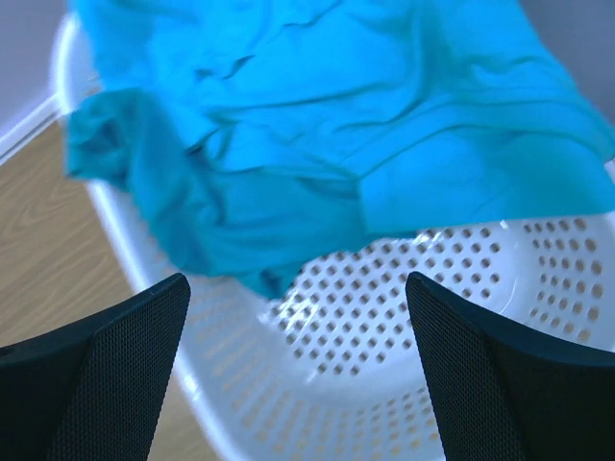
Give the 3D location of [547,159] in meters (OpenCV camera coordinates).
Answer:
(0.116, -0.036, 0.183)

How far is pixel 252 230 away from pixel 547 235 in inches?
7.13

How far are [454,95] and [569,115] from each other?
6.1cm

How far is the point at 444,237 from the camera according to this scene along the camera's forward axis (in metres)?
0.264

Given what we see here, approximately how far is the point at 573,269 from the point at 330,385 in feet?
0.569

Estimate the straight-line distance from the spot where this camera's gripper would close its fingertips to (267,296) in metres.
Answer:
0.131

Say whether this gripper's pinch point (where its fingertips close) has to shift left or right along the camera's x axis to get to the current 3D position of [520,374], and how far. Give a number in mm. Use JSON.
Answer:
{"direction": "right", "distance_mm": 45}

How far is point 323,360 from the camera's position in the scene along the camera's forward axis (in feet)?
0.911

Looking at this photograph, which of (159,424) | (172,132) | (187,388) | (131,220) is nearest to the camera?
(187,388)

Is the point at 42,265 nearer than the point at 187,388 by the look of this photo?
No

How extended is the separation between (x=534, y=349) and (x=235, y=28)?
0.264 m

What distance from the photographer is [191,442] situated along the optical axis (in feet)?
0.994

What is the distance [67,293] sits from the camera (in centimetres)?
33.6

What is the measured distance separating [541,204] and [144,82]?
10.50 inches

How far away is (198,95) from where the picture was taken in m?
0.258

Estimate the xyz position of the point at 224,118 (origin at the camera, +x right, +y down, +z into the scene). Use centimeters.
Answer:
(-5.8, -7.7, 25.5)

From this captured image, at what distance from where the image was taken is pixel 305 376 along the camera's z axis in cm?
27.7

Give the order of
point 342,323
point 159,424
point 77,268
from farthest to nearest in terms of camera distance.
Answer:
point 77,268
point 159,424
point 342,323

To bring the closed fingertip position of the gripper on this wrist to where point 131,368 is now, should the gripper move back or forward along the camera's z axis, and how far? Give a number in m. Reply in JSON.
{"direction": "back", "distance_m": 0.047}

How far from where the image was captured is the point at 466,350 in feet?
0.305

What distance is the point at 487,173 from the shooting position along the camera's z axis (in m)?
0.228

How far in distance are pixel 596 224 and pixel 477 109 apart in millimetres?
84

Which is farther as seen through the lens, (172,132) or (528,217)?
(172,132)

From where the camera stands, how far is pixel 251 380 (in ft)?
0.801

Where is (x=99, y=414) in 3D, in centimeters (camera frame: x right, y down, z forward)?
(-4.9, 4.3, 8.7)

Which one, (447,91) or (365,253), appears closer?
(447,91)

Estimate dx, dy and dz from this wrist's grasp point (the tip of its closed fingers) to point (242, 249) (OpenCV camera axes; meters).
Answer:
(-0.038, -0.009, 0.100)
